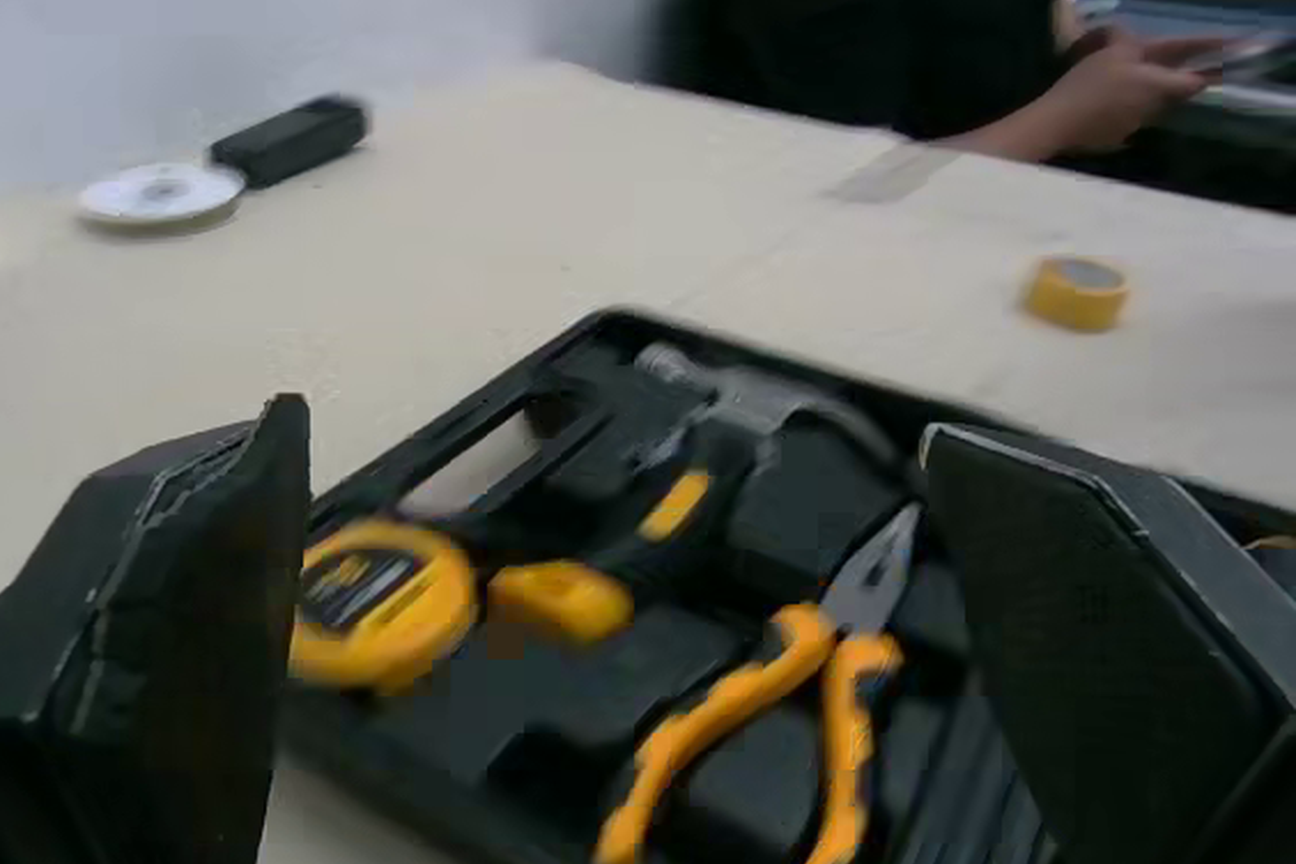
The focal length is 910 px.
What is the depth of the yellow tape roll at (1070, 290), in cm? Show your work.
Actual size ≈ 4.6 cm
Edges: (1035, 277), (1121, 309)
Apparent size = sqrt((1121 - 1035)^2 + (309 - 277)^2) = 92 px
Depth = focal length * actual size / apparent size = 910 * 4.6 / 92 = 45.5 cm
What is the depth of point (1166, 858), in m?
0.064
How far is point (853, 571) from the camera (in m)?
0.257
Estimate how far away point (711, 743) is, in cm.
21.6
